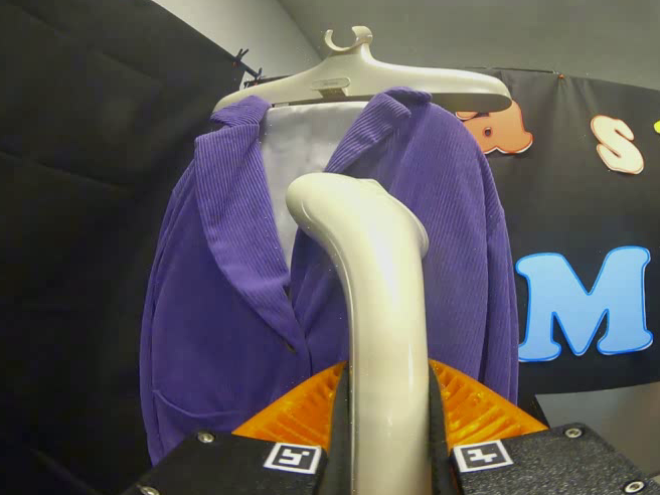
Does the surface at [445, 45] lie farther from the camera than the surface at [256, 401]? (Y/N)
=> Y
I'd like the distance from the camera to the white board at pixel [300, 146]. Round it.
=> 32 cm
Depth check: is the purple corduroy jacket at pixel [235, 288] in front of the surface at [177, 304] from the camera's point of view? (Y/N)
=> Y
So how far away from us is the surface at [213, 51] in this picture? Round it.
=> 98 cm
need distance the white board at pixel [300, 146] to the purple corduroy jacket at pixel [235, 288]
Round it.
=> 18 cm
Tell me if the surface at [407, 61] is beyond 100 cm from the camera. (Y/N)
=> Y
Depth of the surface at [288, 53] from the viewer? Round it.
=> 200 cm
